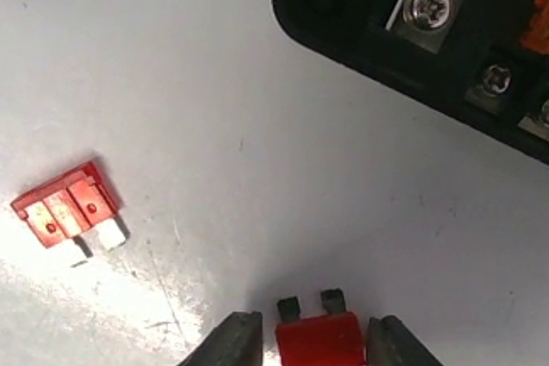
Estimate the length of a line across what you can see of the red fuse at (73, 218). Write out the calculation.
Physical span ≈ 1.9 cm
Endpoints: (38, 236), (114, 198)
Span in pixels = √((114 - 38)² + (236 - 198)²) = 85 px
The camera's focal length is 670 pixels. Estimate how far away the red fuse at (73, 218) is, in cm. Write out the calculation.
Depth = focal length × physical span / span in pixels = 670 × 1.9 / 85 = 15.0 cm
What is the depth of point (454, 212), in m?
0.144
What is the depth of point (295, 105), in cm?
13.6
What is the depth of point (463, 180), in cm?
14.1
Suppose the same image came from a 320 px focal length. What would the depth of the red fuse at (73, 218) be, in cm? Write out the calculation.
Depth = focal length × physical span / span in pixels = 320 × 1.9 / 85 = 7.2 cm
